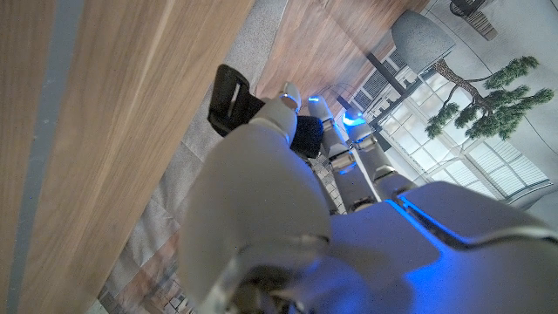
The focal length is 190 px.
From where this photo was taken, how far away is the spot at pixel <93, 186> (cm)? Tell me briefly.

Maybe 35.8cm.

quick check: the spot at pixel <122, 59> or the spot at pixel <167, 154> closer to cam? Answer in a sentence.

That's the spot at pixel <122, 59>.

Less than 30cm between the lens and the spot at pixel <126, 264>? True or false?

False

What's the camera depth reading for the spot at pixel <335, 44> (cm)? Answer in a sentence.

The spot at pixel <335, 44> sits about 41.6cm away.

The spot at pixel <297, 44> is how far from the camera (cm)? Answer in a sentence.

It's about 43.1cm away.

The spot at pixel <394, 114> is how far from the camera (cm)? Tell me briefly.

42.9cm from the camera.

